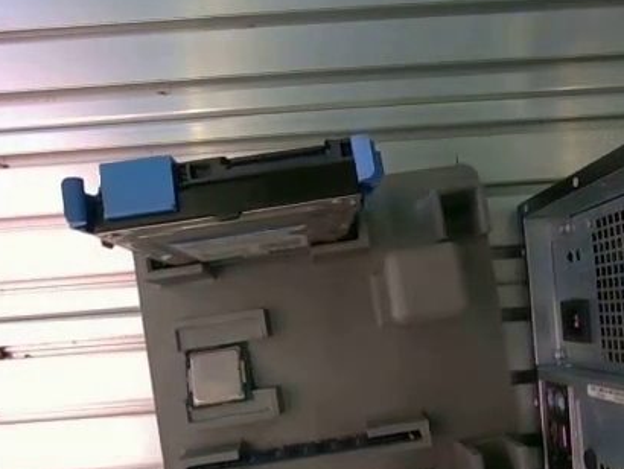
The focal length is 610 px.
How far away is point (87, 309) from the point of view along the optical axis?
376 millimetres

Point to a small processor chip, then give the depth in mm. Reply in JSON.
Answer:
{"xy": [215, 372], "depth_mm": 354}

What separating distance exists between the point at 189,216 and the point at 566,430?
23.8cm

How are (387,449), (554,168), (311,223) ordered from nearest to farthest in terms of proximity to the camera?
(311,223) → (387,449) → (554,168)

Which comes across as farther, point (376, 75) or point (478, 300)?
point (376, 75)

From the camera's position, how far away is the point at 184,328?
35.8 centimetres

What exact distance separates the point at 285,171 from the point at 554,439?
23.2cm

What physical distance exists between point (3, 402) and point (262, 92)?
253 mm

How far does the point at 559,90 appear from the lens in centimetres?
39.4

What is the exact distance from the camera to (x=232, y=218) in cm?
22.7

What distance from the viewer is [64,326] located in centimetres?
37.4

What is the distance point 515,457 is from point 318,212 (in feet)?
0.633

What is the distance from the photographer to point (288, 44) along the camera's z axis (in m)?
0.399

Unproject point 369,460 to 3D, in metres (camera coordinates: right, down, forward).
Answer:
(0.034, 0.137, 0.354)

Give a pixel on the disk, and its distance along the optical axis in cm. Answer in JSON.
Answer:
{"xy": [224, 209], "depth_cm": 22.6}

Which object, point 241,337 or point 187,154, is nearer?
point 241,337

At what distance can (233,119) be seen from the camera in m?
0.393

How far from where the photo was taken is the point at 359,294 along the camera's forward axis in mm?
368

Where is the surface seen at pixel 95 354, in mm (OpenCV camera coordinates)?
(-134, 74, 371)
